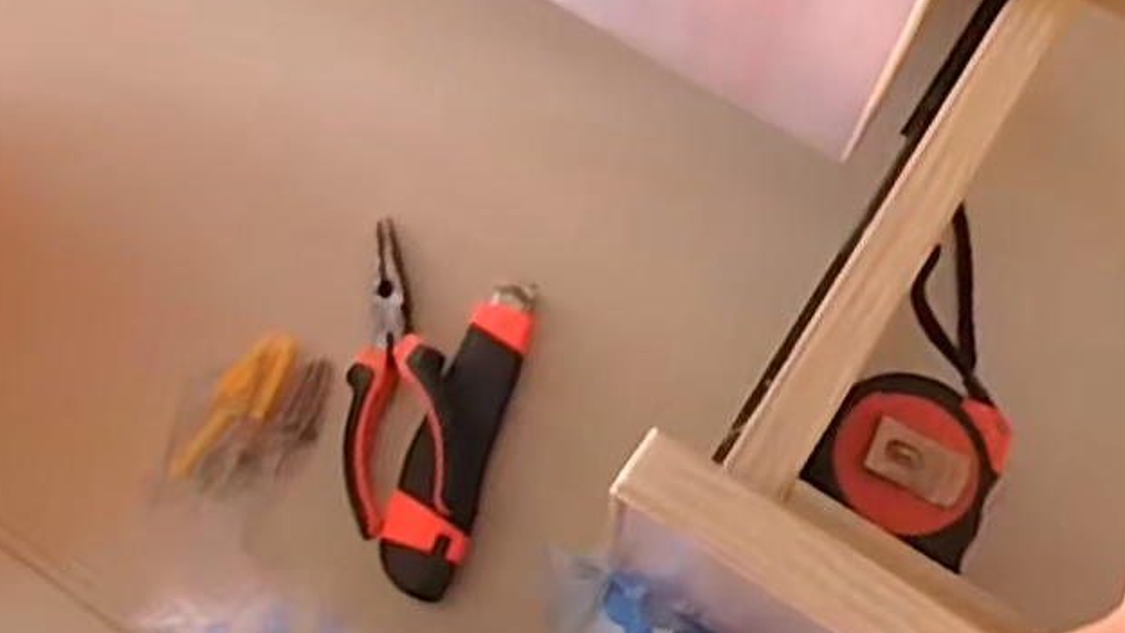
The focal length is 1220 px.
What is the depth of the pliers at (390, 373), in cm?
58.2
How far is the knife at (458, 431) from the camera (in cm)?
57.1
